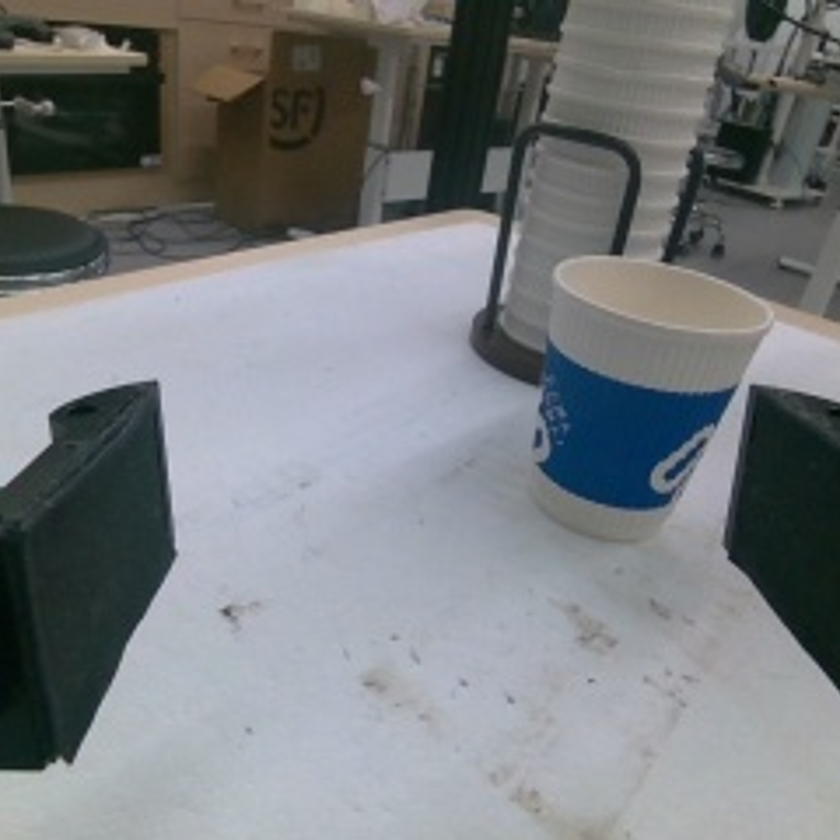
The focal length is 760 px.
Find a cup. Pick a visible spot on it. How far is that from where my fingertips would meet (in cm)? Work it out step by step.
Where the fingertips would meet: pixel (447, 469), depth ≈ 11.4 cm
Cup: pixel (656, 330), depth ≈ 24.3 cm
Ahead = object depth - fingertip depth = 24.3 - 11.4 = 12.9 cm
Right of the fingertips ≈ 7.8 cm
Down from the fingertips ≈ -3.6 cm
Distance = √(ahead² + right² + down²) = √(12.9² + 7.8² + (-3.6)²) = 15.5 cm
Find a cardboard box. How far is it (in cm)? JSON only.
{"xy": [295, 110], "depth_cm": 259.7}
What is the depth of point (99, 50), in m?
1.539
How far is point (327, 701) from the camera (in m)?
0.212
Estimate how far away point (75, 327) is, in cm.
40.3
